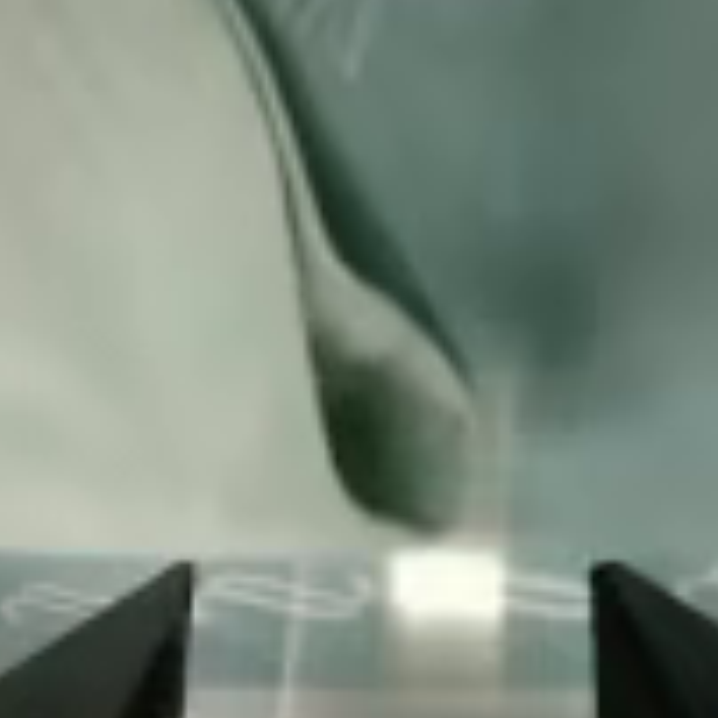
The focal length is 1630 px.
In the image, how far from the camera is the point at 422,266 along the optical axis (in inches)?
7.03

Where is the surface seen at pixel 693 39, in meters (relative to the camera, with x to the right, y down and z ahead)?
(0.030, -0.029, 0.145)

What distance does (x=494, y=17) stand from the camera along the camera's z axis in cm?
15.1

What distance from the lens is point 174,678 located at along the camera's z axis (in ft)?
0.593

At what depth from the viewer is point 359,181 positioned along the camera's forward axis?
172 millimetres

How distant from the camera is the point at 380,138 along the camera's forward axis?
0.548ft

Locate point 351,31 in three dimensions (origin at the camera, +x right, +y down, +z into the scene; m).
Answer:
(-0.001, -0.032, 0.158)

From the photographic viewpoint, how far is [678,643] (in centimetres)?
16.8

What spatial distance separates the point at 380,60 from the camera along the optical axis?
0.159m

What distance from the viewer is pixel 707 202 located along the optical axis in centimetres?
15.9

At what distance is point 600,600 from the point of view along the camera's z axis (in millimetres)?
189
